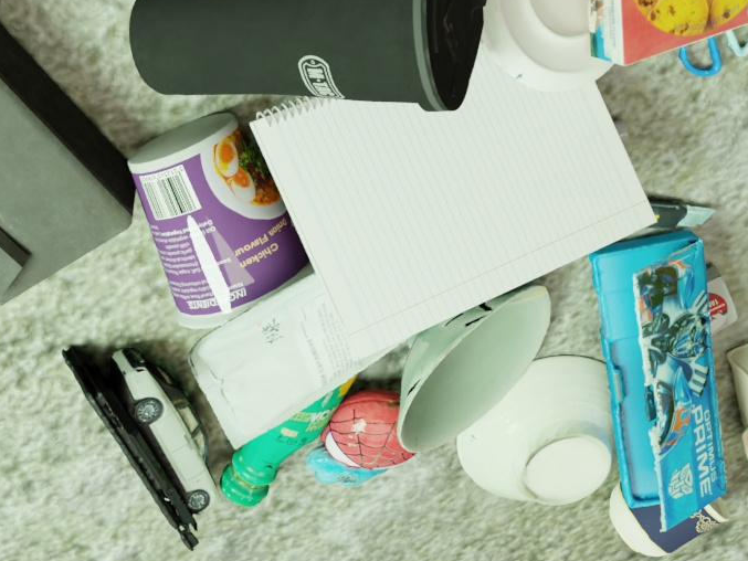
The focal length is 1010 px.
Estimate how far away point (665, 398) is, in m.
0.811
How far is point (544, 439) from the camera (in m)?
0.909
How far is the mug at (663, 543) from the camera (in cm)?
99.1
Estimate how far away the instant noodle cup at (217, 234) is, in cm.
73.6
